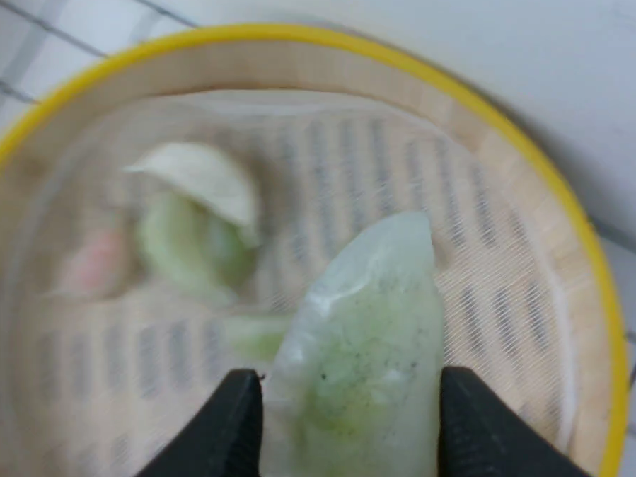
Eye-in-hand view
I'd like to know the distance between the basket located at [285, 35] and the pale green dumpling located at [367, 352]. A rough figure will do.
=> Approximately 19 centimetres.
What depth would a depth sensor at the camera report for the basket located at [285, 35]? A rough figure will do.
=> I'd say 27 centimetres.
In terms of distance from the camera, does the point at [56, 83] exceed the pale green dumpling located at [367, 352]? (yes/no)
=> Yes
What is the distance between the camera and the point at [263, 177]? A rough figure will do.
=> Estimated at 29 centimetres.
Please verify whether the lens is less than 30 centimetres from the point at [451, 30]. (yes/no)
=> Yes
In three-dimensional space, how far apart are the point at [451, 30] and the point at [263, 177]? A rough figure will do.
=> Somewhere around 11 centimetres.
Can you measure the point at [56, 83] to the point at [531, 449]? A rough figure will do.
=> Around 33 centimetres, point to point.
